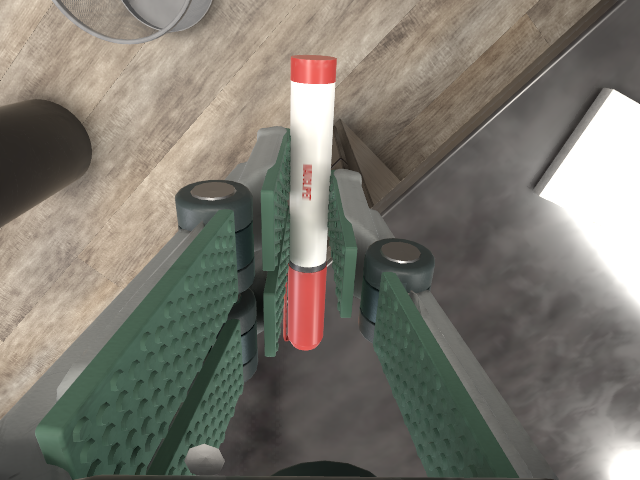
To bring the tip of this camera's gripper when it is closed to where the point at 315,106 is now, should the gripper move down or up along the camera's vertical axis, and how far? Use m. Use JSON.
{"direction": "up", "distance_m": 0.041}

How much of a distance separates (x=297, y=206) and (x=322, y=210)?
0.01 m

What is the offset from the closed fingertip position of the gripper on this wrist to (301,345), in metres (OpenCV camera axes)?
(-0.005, 0.060, 0.043)

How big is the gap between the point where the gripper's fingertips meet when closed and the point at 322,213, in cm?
1.4

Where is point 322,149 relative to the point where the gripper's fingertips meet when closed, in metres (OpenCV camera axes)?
(0.005, -0.027, -0.001)

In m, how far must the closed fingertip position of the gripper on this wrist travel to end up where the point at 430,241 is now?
0.17

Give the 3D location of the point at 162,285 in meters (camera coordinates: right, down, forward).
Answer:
(-0.028, 0.008, 0.080)

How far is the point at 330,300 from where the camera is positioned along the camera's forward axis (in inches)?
13.55

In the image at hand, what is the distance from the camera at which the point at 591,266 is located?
337 mm

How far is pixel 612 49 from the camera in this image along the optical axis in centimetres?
27.4

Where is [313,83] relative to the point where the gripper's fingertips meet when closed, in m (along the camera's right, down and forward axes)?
(0.002, -0.048, -0.014)

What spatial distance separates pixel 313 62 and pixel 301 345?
0.13 m

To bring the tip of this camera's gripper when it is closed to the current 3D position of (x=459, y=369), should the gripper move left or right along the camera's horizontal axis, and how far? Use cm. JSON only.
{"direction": "right", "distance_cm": 3.2}

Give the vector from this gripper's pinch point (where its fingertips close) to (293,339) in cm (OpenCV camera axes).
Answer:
(-0.9, 5.7, 4.4)

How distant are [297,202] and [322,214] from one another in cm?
1.2

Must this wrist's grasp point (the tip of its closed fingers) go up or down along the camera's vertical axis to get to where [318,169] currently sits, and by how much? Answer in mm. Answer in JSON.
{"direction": "up", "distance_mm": 20}

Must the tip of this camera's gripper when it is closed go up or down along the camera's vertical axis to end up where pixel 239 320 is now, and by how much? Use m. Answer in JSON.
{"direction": "down", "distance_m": 0.031}

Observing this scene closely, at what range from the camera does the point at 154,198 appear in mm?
1101

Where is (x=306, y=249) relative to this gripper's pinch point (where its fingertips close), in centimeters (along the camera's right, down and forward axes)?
(-0.2, 1.2, 1.8)

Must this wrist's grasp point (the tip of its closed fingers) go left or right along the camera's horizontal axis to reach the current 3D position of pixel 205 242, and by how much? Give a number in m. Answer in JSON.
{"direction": "left", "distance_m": 0.020}
